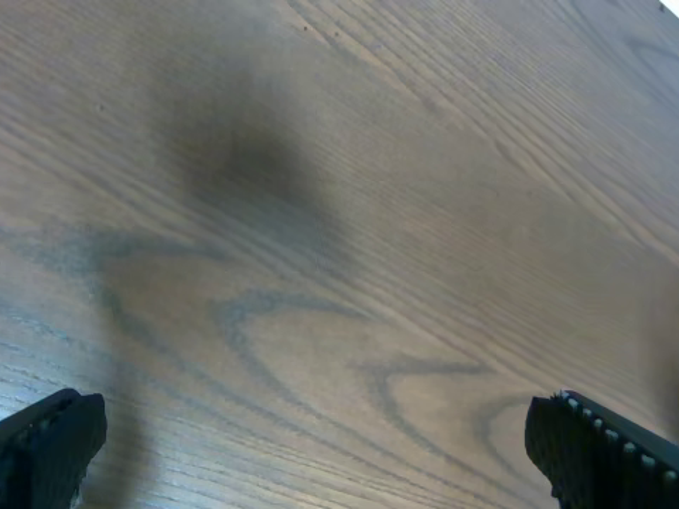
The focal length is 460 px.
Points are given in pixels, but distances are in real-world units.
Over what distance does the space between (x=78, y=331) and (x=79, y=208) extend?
6.8 centimetres

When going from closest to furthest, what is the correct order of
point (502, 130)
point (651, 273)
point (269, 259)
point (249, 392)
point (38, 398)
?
1. point (38, 398)
2. point (249, 392)
3. point (269, 259)
4. point (502, 130)
5. point (651, 273)

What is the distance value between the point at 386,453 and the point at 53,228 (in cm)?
24.8

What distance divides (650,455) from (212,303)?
239 mm

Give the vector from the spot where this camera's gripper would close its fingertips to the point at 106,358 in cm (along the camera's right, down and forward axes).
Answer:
(-12.1, 2.3, 14.8)

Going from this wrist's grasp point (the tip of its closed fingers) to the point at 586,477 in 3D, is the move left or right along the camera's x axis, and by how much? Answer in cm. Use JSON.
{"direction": "right", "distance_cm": 5.0}

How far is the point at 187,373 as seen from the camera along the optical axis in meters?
0.260

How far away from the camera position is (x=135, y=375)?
24.8 centimetres

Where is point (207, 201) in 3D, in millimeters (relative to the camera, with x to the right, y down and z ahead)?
(-83, -33, 284)

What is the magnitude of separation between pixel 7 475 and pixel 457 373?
0.315 meters

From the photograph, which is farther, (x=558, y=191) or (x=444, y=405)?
(x=558, y=191)

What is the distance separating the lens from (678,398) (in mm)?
460

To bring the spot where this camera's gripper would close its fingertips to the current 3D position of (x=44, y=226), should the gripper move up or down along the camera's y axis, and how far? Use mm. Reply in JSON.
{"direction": "up", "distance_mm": 49}

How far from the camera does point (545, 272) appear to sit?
0.408 metres

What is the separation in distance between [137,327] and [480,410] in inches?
9.89

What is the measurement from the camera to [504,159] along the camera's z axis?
1.348 ft

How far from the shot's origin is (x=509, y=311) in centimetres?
38.1

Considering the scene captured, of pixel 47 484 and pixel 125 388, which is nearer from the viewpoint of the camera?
pixel 47 484

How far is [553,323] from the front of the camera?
40.1 cm

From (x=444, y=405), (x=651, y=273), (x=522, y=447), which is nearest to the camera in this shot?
(x=444, y=405)

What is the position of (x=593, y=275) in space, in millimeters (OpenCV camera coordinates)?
(236, 19, 436)

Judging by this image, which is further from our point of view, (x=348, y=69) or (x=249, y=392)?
(x=348, y=69)

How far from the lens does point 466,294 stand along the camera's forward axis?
0.363 metres

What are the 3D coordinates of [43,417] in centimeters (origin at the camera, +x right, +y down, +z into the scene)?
(-5.2, 2.9, 7.8)

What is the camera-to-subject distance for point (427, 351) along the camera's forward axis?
1.108ft

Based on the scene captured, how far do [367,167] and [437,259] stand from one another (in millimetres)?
89

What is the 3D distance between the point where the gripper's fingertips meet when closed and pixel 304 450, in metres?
0.209
